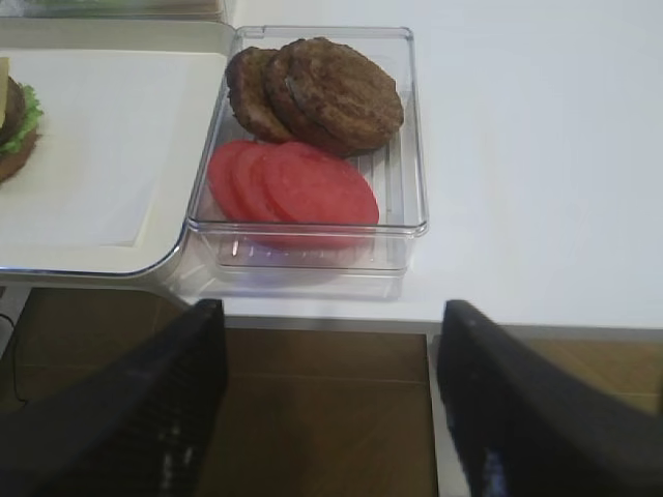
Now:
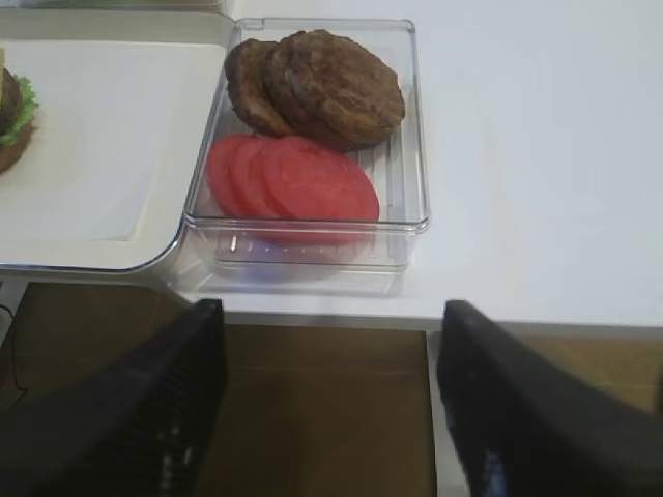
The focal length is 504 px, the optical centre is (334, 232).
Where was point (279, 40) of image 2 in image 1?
[279, 48]
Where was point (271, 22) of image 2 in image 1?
[272, 30]
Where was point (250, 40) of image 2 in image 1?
[250, 48]
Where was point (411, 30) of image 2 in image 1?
[409, 38]
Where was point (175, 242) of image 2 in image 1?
[177, 247]
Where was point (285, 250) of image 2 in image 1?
[286, 254]
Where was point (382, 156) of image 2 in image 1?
[381, 162]
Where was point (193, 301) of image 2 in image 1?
[194, 303]
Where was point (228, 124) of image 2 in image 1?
[229, 131]
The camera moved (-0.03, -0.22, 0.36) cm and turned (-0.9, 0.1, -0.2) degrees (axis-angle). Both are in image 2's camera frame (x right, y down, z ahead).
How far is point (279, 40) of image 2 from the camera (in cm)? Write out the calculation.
Same point in image 1: (279, 48)
Lens distortion: small
Without the rotation = (279, 48) rotated by (0.9, -0.1, 0.2) degrees = (278, 39)
Shift in x = 278 − 279 = -1 px, too small to triangulate
Depth by eye ≈ 36.7 cm
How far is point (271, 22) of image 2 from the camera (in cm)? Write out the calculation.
Same point in image 1: (272, 30)
Lens distortion: small
Without the rotation = (272, 30) rotated by (0.9, -0.1, 0.2) degrees = (271, 20)
Shift in y = 20 − 22 = -2 px, too small to triangulate
Depth by eye ≈ 38.1 cm
